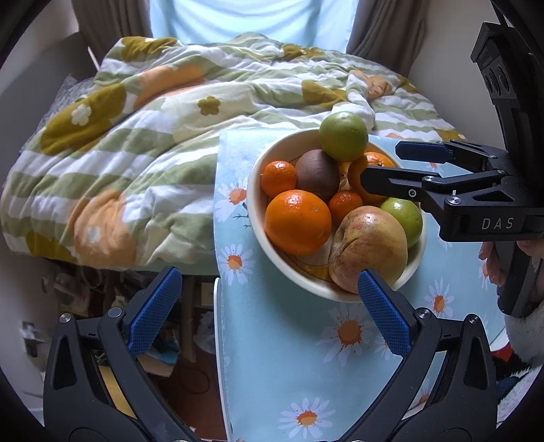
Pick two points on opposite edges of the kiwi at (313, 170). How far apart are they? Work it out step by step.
True size: about 4.8 cm
Edge pixels: (296, 162), (339, 183)
Size in pixels = sqrt((339 - 296)^2 + (183 - 162)^2) = 48 px
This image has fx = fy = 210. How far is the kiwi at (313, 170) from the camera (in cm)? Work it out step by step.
Depth = focal length * true size / size in pixels = 210 * 4.8 / 48 = 21.0 cm
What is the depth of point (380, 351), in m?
0.15
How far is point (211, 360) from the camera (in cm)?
55.6
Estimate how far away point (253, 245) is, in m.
0.20
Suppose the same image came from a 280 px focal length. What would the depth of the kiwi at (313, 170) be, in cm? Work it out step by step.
Depth = focal length * true size / size in pixels = 280 * 4.8 / 48 = 28.0 cm
